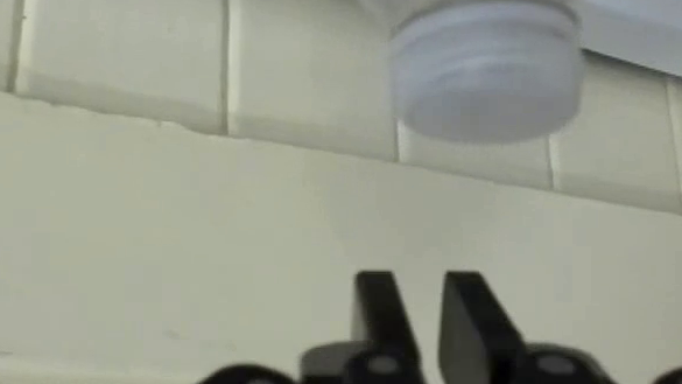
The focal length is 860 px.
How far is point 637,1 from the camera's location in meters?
0.412

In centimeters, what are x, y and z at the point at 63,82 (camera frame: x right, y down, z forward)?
(-10.6, -4.2, 32.0)

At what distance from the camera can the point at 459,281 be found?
6.41 inches

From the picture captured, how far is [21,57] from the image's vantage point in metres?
0.315

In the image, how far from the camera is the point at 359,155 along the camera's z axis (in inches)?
14.58

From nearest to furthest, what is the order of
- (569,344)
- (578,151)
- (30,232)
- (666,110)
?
(30,232) → (569,344) → (578,151) → (666,110)

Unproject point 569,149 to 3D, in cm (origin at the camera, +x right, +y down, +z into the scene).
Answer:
(11.0, -2.0, 42.9)

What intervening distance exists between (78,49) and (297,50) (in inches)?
3.74

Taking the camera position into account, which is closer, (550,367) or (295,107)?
(550,367)

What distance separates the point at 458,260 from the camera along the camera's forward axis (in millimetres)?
362

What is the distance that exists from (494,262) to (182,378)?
149 mm

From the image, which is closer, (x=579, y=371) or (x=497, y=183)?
(x=579, y=371)

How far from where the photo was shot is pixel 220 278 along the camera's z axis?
12.17 inches

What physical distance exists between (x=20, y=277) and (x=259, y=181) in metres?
0.098

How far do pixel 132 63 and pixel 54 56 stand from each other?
0.100 feet

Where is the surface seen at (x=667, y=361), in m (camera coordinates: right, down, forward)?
(0.146, 0.077, 0.397)

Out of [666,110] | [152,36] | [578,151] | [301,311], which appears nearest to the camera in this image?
[301,311]

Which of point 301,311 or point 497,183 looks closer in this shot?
point 301,311

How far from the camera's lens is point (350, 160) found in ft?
1.160

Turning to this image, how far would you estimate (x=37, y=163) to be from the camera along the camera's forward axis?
29.2cm

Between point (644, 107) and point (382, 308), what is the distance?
35.2 centimetres

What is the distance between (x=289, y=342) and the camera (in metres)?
0.313

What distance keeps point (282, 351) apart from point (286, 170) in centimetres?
7.2
